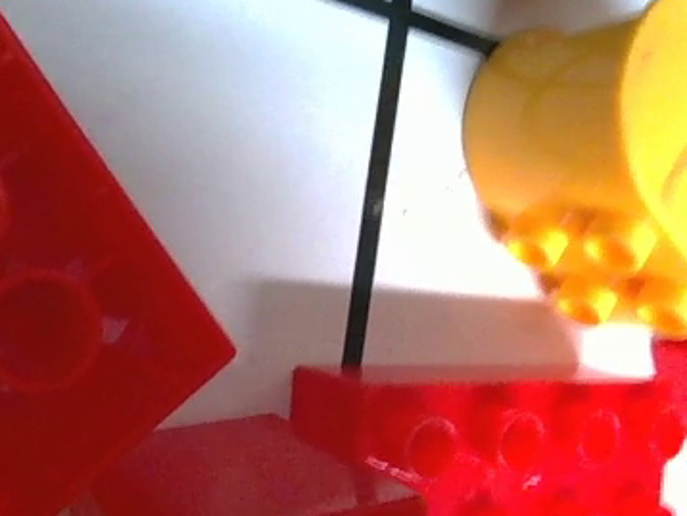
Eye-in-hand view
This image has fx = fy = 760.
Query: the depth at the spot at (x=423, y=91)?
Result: Maybe 12.9 centimetres.
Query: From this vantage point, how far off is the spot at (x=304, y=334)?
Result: Around 11.7 centimetres.
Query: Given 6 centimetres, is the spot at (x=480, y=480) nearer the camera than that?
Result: No.
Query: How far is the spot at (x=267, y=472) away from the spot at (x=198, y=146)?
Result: Somewhere around 4.7 centimetres.
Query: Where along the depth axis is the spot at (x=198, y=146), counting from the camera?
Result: Estimated at 10.8 centimetres.
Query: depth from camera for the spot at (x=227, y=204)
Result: 11.0 centimetres or so.
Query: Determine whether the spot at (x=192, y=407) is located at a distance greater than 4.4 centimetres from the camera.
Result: Yes.
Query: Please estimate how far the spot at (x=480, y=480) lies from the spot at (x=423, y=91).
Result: Somewhere around 6.3 centimetres.
